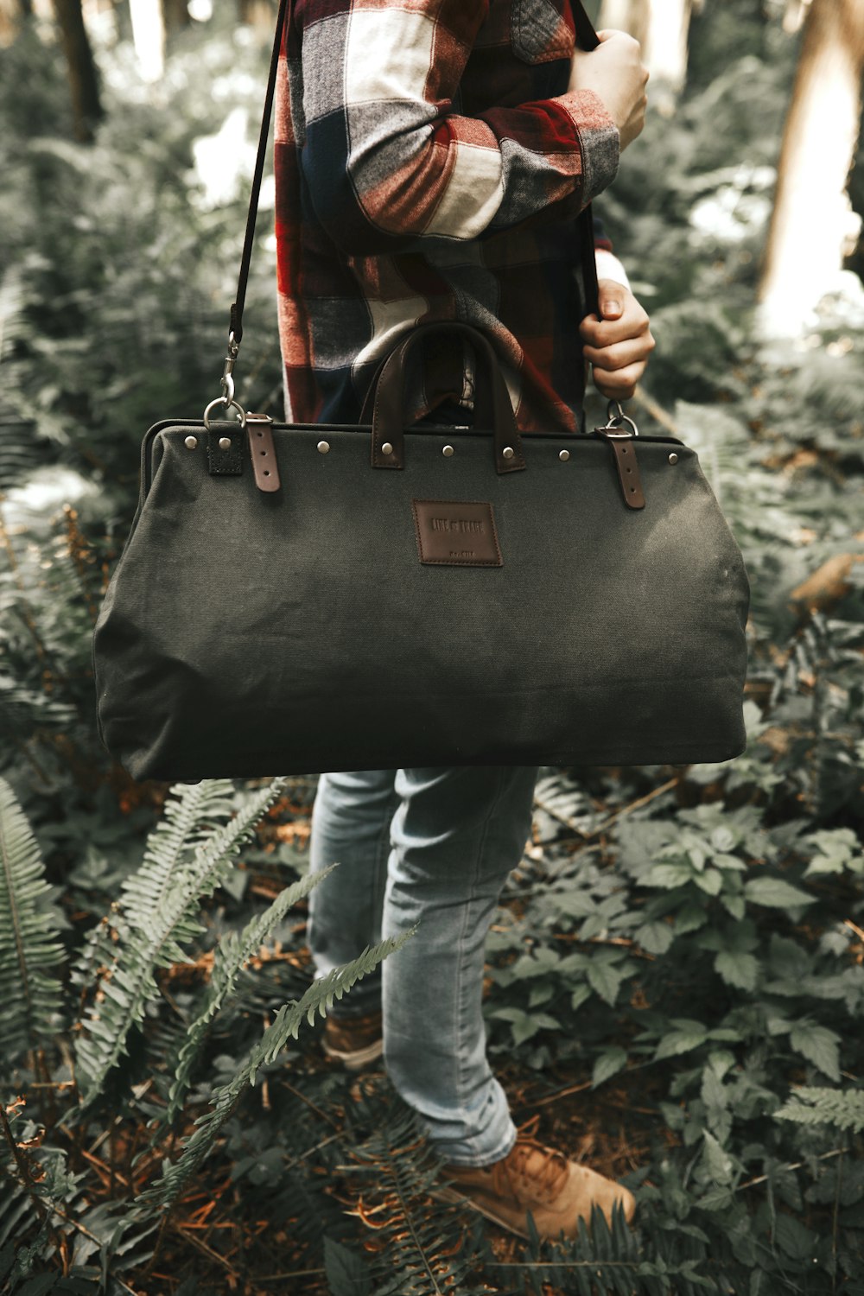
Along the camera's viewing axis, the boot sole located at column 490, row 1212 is 157 centimeters out.
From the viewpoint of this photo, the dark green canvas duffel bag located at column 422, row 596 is 124 centimeters away.
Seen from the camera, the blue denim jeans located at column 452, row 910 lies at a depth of 146 centimeters.
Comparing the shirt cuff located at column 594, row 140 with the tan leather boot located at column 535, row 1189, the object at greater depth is the tan leather boot.
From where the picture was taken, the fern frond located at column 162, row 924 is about 156 centimeters away.
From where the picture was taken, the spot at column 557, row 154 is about 122 centimeters away.
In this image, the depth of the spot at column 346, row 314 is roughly 131 centimeters.
